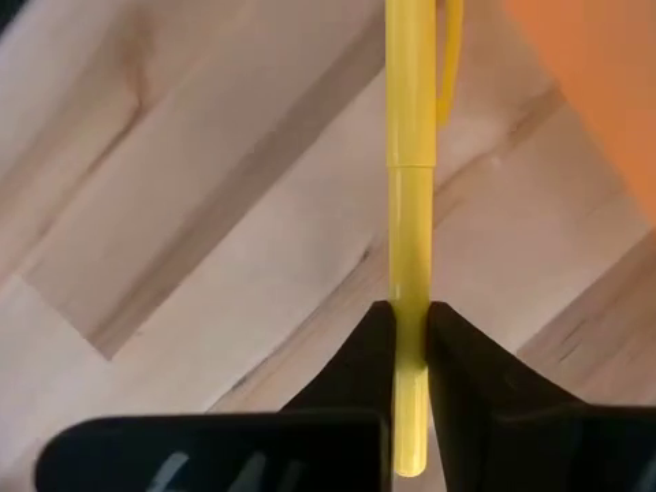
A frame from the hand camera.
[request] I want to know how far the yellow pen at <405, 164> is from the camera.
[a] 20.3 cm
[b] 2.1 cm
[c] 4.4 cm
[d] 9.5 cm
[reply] d
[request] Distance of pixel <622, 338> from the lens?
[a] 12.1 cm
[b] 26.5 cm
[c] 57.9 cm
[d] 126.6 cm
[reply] a
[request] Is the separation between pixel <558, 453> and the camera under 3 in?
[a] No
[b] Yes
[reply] b
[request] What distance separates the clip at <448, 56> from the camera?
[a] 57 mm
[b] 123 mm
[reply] b
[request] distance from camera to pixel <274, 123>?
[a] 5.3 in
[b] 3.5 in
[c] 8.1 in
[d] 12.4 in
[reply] a
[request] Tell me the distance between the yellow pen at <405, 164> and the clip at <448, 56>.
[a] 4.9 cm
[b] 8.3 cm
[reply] a
